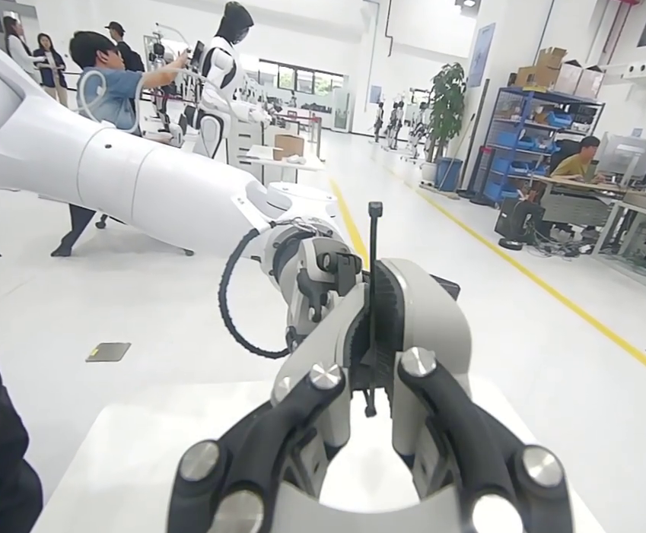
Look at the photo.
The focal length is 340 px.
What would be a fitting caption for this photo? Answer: A robot arm's wrist view of a bright, busy robotics workspace with people and machines.
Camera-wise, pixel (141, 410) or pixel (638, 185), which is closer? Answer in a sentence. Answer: The nearer one is pixel (141, 410).
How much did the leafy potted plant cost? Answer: Can't tell from the photo.
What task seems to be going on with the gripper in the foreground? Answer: The gripper appears to be idle over a bare white surface, with no object being handled.
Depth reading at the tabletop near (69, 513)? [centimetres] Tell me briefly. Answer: Looks like 36.2 centimeters.
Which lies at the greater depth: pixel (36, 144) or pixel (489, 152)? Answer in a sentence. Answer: I'd go with pixel (489, 152).
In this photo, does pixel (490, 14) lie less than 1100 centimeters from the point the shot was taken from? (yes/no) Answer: yes
